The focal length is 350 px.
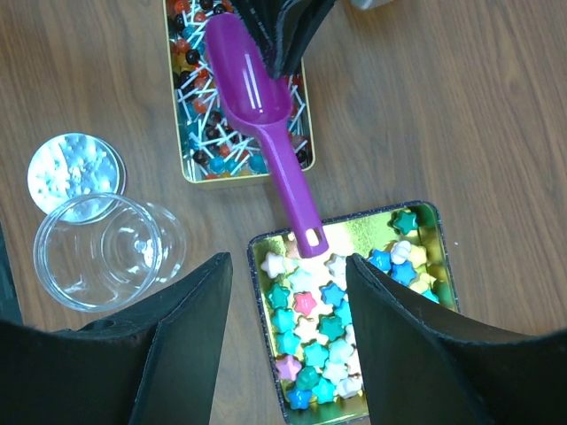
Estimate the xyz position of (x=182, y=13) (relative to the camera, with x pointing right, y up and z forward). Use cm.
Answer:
(-10.6, 20.0, 33.7)

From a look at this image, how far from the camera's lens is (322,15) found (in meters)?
0.246

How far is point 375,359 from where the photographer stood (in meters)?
0.100

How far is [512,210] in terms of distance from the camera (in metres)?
0.366

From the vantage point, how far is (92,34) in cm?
34.3

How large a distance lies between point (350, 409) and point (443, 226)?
0.658 feet

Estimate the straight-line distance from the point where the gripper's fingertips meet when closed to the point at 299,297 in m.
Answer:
0.190

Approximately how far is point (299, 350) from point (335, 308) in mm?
52

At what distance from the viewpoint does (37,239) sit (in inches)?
9.47

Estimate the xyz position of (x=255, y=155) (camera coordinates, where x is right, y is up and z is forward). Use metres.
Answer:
(-0.033, 0.060, 0.332)

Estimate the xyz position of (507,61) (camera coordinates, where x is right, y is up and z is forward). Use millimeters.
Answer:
(235, 170, 374)

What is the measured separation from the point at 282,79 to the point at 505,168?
10.06 inches

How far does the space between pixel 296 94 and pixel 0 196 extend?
0.987 ft

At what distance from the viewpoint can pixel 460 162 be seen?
365mm

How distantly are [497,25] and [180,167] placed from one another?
14.64 inches

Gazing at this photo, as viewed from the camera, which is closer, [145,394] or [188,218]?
[145,394]

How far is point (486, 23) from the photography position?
374 millimetres

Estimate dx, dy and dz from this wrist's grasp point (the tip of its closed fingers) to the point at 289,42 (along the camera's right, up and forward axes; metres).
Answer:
(0.000, 0.147, 0.104)

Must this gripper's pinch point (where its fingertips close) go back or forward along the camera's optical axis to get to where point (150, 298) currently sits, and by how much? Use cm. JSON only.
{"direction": "back", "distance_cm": 5.5}

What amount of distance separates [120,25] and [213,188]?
0.191 meters

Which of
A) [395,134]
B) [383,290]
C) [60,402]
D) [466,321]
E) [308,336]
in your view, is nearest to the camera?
[60,402]

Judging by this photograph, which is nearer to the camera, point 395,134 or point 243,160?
point 243,160

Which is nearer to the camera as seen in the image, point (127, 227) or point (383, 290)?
point (383, 290)

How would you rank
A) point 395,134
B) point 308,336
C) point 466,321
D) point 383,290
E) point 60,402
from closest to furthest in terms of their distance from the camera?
1. point 60,402
2. point 466,321
3. point 383,290
4. point 308,336
5. point 395,134

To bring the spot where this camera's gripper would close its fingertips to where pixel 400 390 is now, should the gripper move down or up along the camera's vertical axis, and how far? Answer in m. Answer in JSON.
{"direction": "down", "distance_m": 0.020}

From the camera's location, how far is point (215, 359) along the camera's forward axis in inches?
4.72

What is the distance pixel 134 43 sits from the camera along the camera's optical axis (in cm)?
34.6
